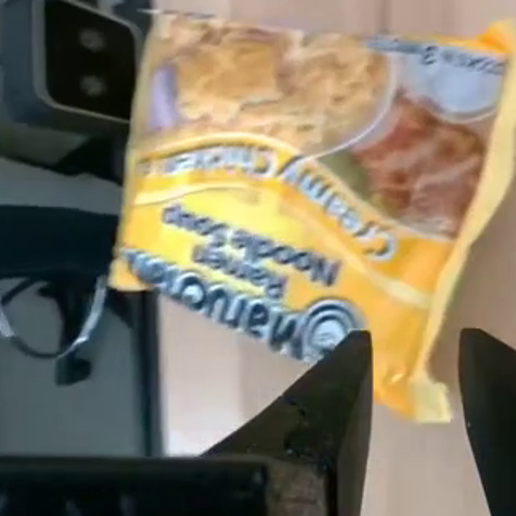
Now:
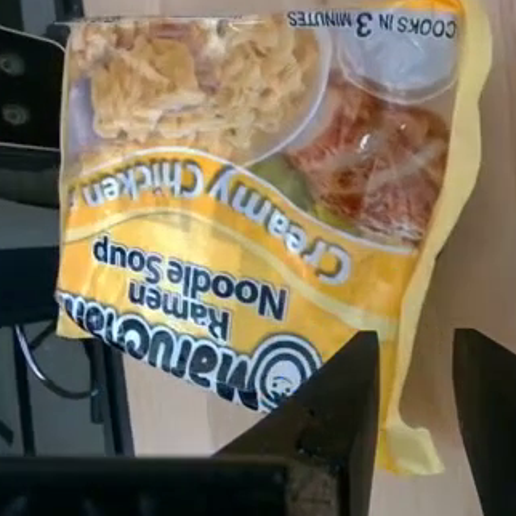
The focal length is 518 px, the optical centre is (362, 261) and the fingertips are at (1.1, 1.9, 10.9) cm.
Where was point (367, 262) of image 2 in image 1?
[410, 246]
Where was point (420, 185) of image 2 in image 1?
[459, 189]
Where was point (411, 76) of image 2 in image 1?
[461, 101]
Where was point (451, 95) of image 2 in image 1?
[491, 120]
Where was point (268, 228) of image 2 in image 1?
[327, 210]
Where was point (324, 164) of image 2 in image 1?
[383, 163]
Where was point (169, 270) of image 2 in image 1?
[233, 237]
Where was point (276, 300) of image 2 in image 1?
[329, 270]
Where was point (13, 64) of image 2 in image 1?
[93, 41]
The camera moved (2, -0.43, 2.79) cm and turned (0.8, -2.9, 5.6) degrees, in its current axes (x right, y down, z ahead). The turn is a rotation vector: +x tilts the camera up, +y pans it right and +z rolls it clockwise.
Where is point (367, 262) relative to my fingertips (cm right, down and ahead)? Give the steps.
Same point in image 1: (410, 246)
Lens distortion: small
Corrected for the turn = (410, 246) rotated by (-0.8, 2.9, -5.6) degrees = (435, 247)
Parallax in x = 435 - 367 = 68 px
Pixels from centre = 435 - 362 = 73 px
Depth = (focal length · move right - pixels from centre · move ahead) / parallax = (518 · 2 - 73 · 2.79) / 68 = (1036 - 203.67) / 68 = 832.33 / 68 = 12.2 cm
Right of the camera = (x - centre x) · depth / focal length = (367 - 362) · 12.2 / 518 = 0.1 cm
Down from the camera = (y - centre y) · depth / focal length = (262 - 261) · 12.2 / 518 = 0.0 cm
From the fingertips = (right, down, depth) - fingertips = (0.1, 0.0, 12.2) - (1.1, 1.9, 10.9) = (-1.0, -1.9, 1.3) cm
Between the fingers? no
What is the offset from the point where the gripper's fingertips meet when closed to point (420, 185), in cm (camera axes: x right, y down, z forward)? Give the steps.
Same point in image 1: (459, 189)
Lens distortion: small
Corrected for the turn = (459, 189) rotated by (-0.8, 2.9, -5.6) degrees = (479, 185)
Parallax in x = 479 - 420 = 59 px
Pixels from centre = 479 - 362 = 117 px
Depth = (focal length · move right - pixels from centre · move ahead) / parallax = (518 · 2 - 117 · 2.79) / 59 = (1036 - 326.43) / 59 = 709.57 / 59 = 12.0 cm
Right of the camera = (x - centre x) · depth / focal length = (420 - 362) · 12.0 / 518 = 1.3 cm
Down from the camera = (y - centre y) · depth / focal length = (185 - 261) · 12.0 / 518 = -1.8 cm
From the fingertips = (right, down, depth) - fingertips = (1.3, -1.8, 12.0) - (1.1, 1.9, 10.9) = (0.2, -3.7, 1.1) cm
Between the fingers? no
